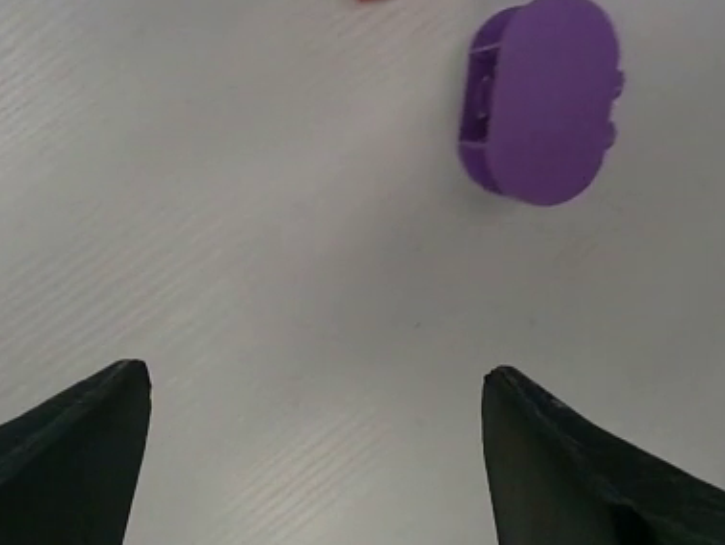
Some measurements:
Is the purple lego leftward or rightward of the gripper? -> right
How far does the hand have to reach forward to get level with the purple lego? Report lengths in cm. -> 11.1 centimetres
